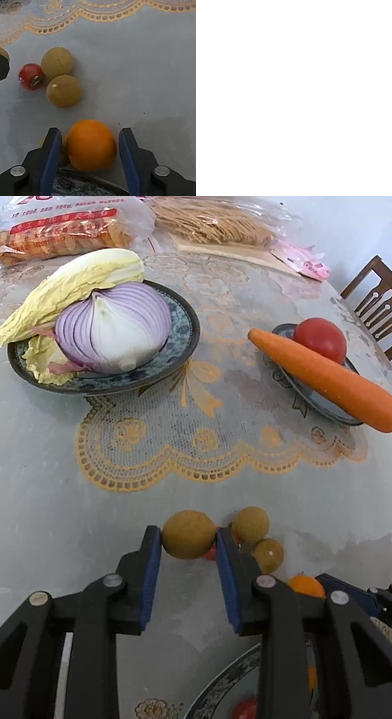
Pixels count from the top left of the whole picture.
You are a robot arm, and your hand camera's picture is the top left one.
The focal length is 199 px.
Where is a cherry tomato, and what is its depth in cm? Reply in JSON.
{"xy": [31, 76], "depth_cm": 15.1}
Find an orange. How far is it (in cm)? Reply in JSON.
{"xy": [91, 145], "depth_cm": 11.0}
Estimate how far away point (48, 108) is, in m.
0.160
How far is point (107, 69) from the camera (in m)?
0.151
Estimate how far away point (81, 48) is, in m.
0.163
